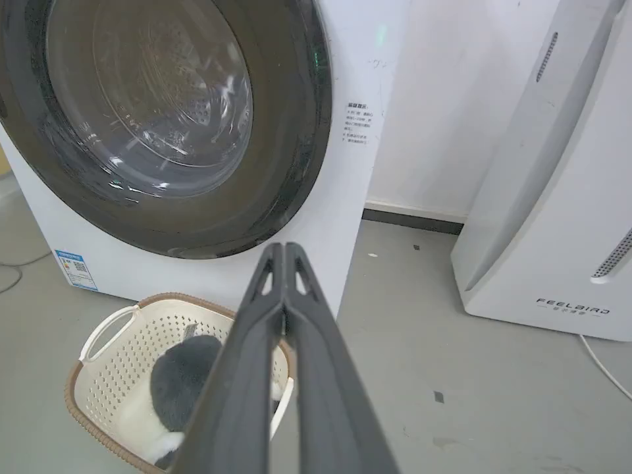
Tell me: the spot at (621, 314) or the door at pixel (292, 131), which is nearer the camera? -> The door at pixel (292, 131).
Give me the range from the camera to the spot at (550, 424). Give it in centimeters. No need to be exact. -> Approximately 61 cm.
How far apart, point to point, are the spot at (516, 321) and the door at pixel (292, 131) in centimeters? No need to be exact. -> Approximately 70 cm.
